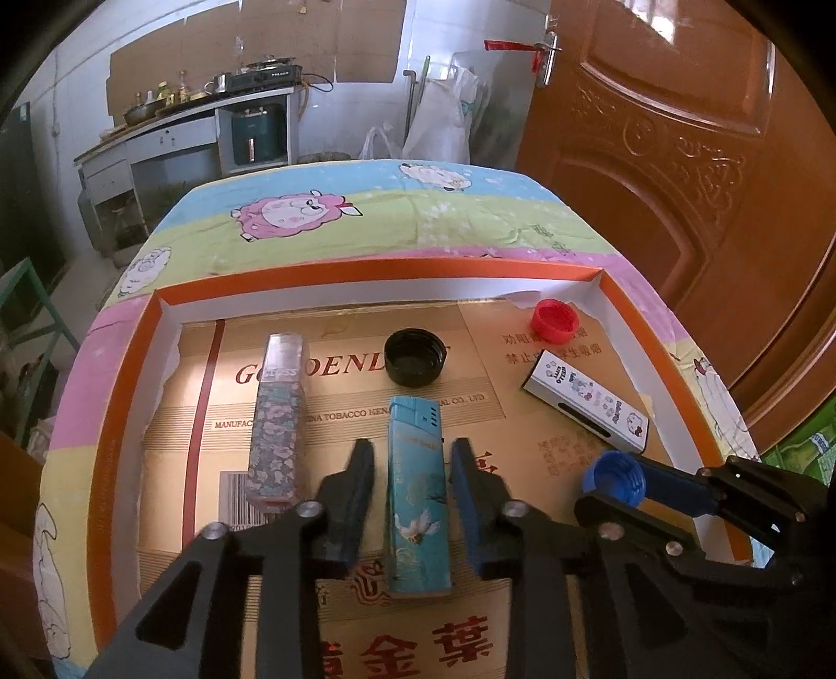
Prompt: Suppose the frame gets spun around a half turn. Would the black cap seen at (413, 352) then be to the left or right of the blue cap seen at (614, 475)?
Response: Right.

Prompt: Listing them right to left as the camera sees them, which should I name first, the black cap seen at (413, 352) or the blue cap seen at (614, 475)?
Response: The blue cap.

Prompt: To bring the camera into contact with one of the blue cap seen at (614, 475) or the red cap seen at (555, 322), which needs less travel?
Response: The blue cap.

